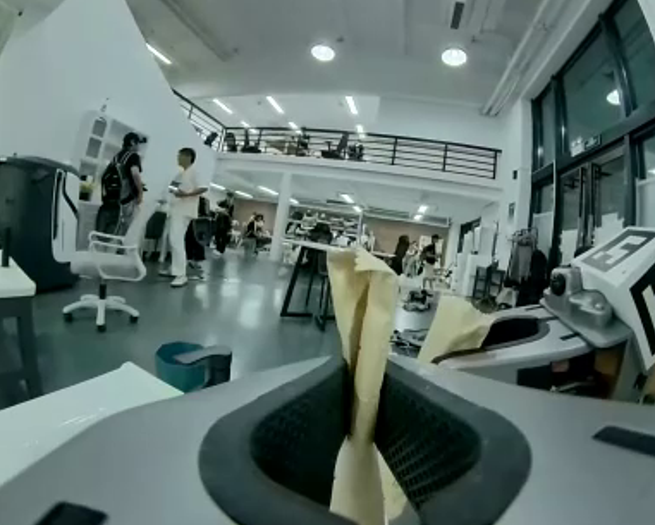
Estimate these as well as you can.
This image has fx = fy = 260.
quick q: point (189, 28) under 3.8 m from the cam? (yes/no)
No.

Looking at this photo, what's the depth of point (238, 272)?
Approx. 4.69 m.

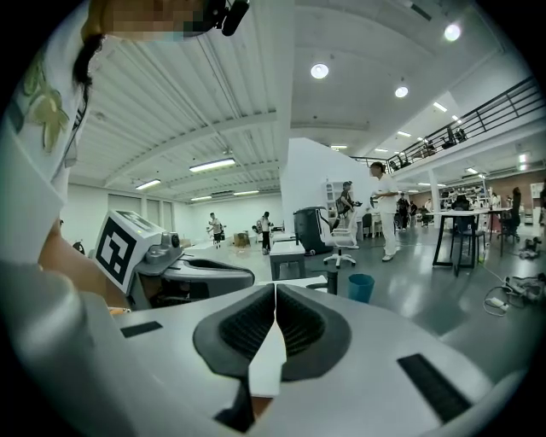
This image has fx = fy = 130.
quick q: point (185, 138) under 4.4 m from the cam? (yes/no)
Yes.

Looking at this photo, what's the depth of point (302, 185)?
Approx. 3.87 m.

